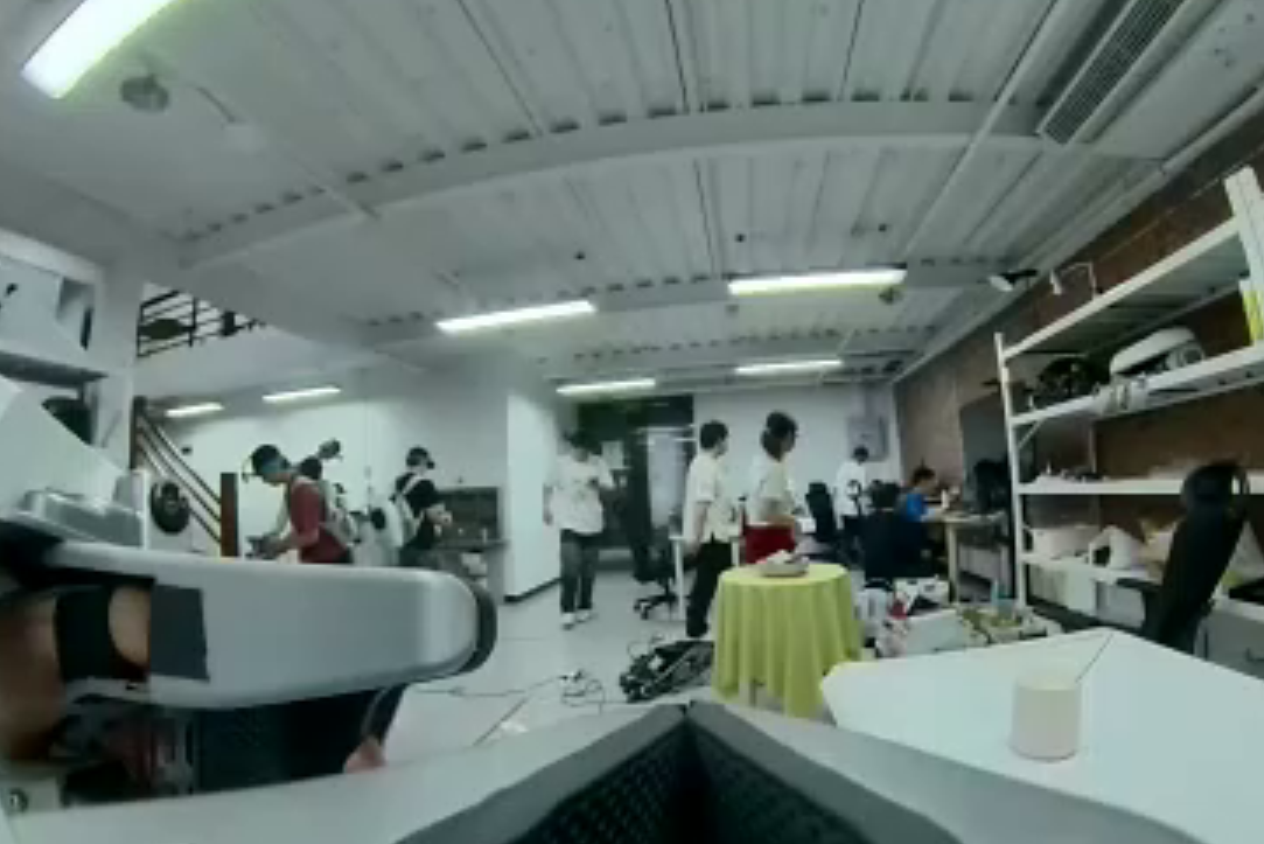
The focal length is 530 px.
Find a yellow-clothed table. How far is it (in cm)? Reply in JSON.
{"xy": [775, 628], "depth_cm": 218.4}
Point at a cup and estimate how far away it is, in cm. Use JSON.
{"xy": [1045, 716], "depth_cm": 51.6}
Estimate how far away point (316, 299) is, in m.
3.969
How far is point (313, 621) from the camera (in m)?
0.100
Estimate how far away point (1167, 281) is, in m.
1.729
